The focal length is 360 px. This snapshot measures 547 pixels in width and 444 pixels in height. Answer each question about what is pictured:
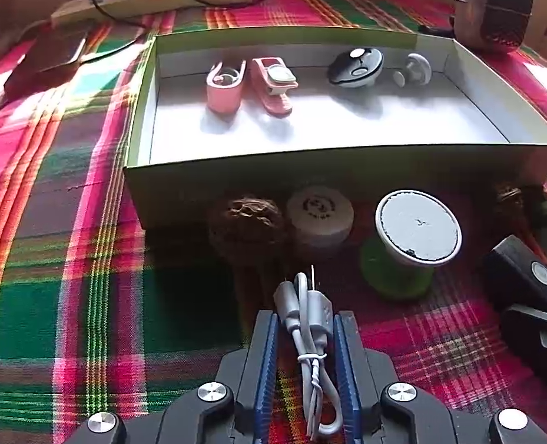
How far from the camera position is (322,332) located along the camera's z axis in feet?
0.382

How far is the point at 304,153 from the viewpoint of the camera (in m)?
0.138

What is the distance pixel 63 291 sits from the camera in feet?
0.438

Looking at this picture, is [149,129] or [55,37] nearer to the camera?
[149,129]

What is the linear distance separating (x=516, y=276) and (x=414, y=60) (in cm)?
18.7

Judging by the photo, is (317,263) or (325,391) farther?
(317,263)

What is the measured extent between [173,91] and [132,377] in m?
0.184

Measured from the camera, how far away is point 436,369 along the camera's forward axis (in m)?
0.117

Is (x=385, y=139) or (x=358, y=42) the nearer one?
(x=385, y=139)

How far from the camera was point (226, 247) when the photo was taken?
0.435ft

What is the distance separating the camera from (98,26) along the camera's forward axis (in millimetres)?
349

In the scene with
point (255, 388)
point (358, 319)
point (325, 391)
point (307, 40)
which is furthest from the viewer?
point (307, 40)

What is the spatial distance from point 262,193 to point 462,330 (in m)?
0.100

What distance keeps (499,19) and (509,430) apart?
1.388 ft

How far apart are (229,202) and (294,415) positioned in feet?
0.255

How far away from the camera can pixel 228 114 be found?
0.697 ft

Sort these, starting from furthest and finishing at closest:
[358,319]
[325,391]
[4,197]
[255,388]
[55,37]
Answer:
[55,37] → [4,197] → [358,319] → [325,391] → [255,388]

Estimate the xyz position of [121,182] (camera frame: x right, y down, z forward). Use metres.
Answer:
(-0.078, -0.020, 0.175)

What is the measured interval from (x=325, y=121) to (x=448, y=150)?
0.274 ft

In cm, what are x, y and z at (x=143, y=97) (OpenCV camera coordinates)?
(-7.0, -6.5, 17.6)

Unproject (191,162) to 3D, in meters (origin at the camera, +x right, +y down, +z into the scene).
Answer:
(-0.031, -0.022, 0.131)

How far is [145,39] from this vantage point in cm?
30.3

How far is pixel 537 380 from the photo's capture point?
0.110 m
